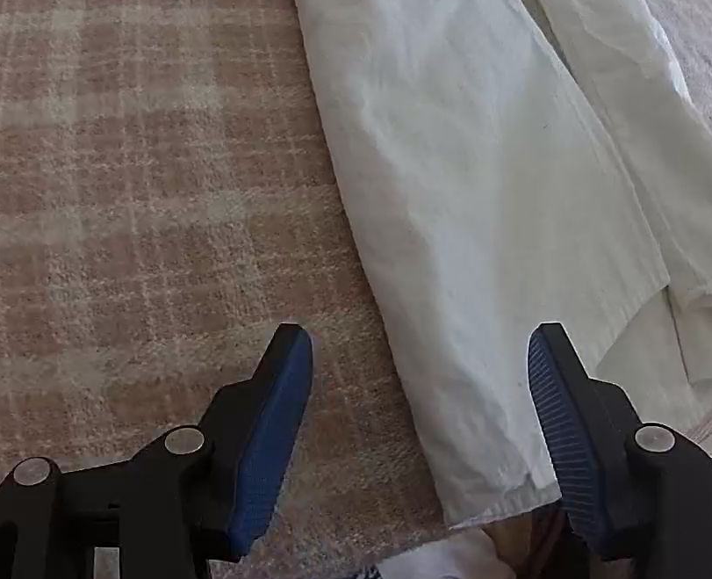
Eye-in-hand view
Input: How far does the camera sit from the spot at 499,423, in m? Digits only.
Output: 0.138
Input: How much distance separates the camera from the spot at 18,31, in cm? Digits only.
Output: 14.0
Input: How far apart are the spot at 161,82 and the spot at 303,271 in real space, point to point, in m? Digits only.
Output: 0.075
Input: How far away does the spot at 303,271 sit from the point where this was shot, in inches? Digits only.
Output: 6.1
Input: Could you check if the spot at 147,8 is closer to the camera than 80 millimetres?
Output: no
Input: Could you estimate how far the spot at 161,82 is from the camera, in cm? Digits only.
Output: 15.5
